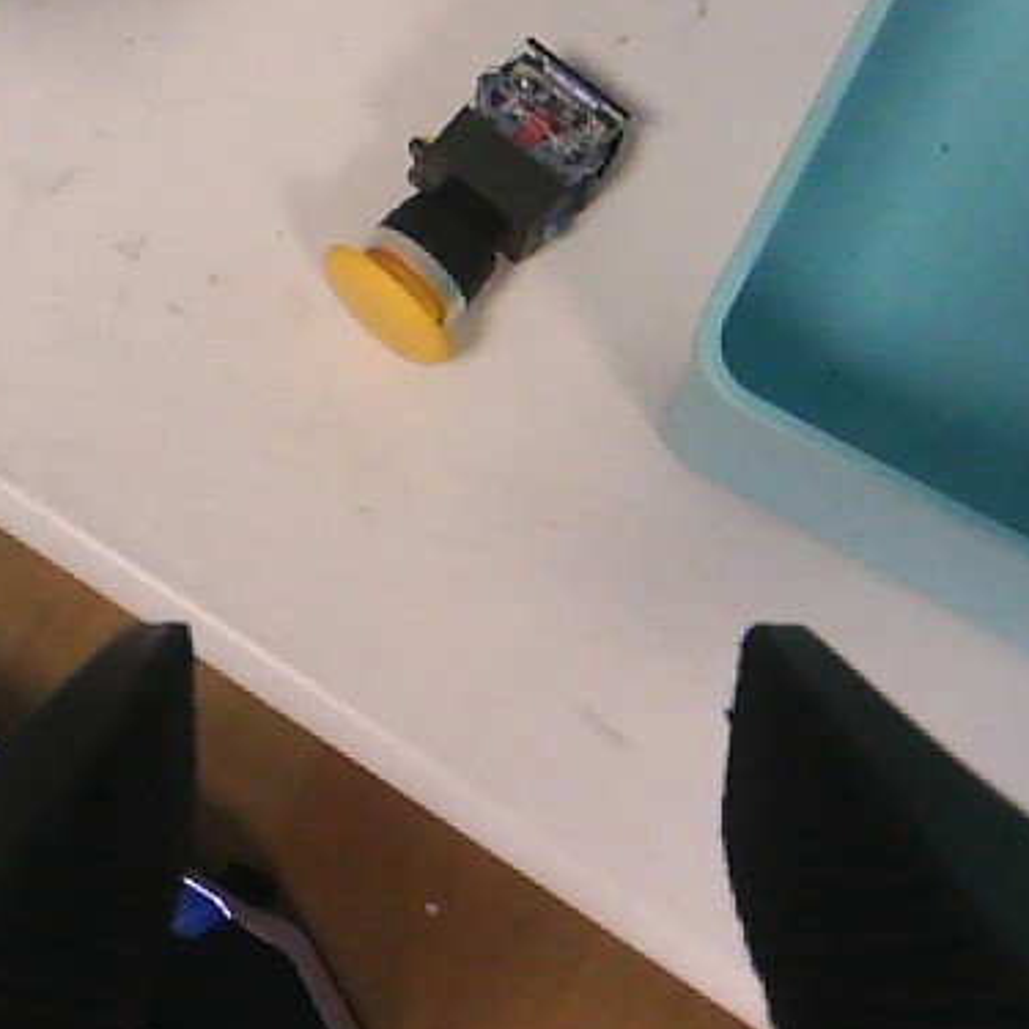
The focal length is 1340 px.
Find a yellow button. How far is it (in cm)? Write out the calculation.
Location: (380, 292)
Edges: (337, 248), (446, 357)
Span in pixels = sqrt((446 - 337)^2 + (357 - 248)^2) = 154 px
Actual span: about 3.7 cm
Depth = focal length * actual span / span in pixels = 1340 * 3.7 / 154 = 32.2 cm
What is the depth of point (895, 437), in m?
0.34
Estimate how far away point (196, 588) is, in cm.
33.1
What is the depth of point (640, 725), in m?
0.33
